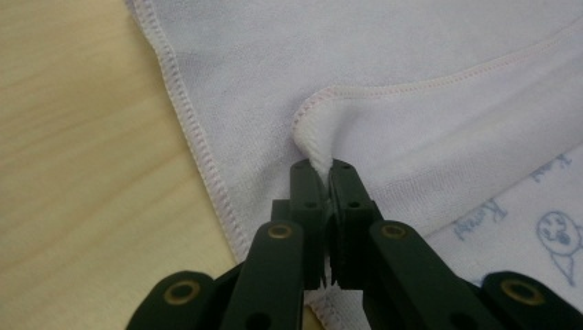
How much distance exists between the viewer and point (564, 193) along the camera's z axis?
141mm

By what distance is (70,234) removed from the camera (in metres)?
0.100

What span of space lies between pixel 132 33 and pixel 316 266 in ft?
0.443

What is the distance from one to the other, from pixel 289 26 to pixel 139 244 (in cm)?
11.9

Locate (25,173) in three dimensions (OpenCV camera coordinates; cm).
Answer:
(-9.5, 0.3, 10.6)

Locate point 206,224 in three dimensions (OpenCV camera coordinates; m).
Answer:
(-0.029, 0.020, 0.101)

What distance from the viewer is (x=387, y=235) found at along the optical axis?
69 mm

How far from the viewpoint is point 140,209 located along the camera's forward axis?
10.7cm

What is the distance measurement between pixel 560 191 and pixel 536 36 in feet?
0.367

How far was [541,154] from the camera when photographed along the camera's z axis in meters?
0.148

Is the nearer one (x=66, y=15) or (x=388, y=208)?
(x=388, y=208)

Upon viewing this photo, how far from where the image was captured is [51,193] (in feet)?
0.343

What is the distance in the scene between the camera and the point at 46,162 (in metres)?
0.109

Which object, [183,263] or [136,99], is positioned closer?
[183,263]

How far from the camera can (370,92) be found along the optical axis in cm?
13.9

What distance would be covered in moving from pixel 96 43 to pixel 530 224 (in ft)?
0.683

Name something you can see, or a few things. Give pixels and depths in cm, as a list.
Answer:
- stitched hem (312,140): 10.7 cm

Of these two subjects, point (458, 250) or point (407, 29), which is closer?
point (458, 250)
